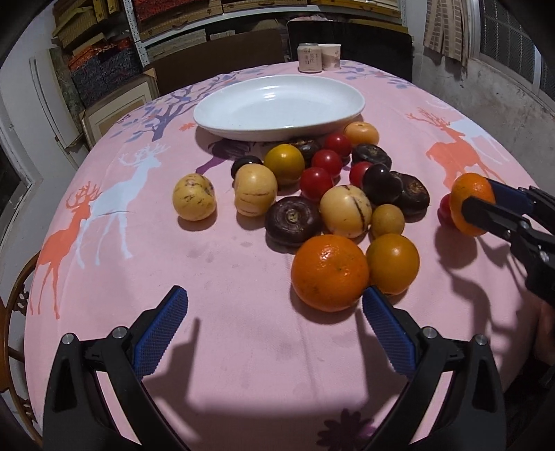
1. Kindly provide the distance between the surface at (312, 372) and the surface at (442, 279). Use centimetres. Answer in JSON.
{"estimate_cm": 11.5}
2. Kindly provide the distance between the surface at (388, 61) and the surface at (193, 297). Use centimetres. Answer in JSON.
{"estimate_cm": 177.2}
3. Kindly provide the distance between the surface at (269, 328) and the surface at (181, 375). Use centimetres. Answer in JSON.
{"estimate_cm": 6.9}
